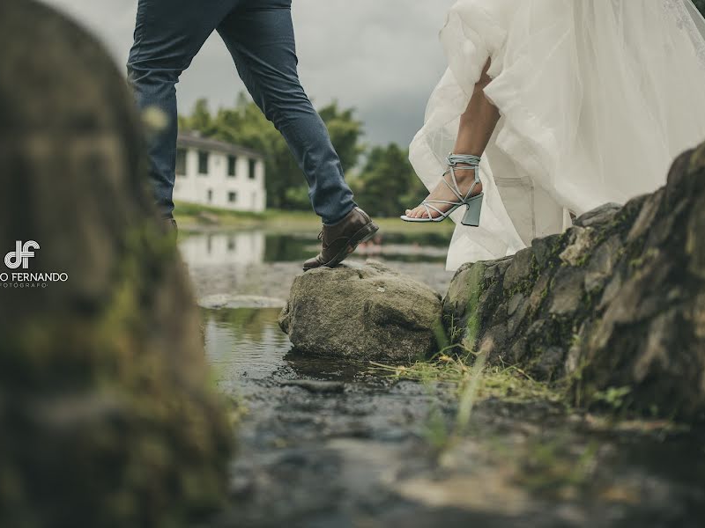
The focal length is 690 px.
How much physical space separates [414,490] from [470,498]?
0.11 meters

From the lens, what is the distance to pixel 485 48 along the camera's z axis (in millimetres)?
3111

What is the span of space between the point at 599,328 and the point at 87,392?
1426 mm

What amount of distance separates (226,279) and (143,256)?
6.26 meters

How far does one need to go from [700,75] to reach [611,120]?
0.50m

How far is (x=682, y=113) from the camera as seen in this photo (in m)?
3.22

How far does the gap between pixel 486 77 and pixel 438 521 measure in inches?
97.1

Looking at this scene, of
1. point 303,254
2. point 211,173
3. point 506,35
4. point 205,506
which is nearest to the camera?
point 205,506

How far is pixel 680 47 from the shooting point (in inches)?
129

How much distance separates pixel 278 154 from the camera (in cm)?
5463

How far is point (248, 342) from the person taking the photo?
145 inches

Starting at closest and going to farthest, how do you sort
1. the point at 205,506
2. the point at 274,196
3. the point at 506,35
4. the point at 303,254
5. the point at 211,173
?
the point at 205,506 < the point at 506,35 < the point at 303,254 < the point at 211,173 < the point at 274,196

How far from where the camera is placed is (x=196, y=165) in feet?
150

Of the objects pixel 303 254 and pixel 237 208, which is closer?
pixel 303 254

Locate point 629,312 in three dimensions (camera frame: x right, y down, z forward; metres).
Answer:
(0.74, 0.13, 1.83)

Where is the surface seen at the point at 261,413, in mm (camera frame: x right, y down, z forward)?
(-257, 421, 1944)

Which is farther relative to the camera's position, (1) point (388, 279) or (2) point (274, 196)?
(2) point (274, 196)

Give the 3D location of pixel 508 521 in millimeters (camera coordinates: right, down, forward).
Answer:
(261, 433, 1156)

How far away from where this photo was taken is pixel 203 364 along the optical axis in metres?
1.38

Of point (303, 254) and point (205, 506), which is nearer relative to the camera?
point (205, 506)

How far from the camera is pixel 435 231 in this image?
1140 inches

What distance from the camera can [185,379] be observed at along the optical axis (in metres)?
1.29

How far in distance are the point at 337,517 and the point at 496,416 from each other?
0.80 metres
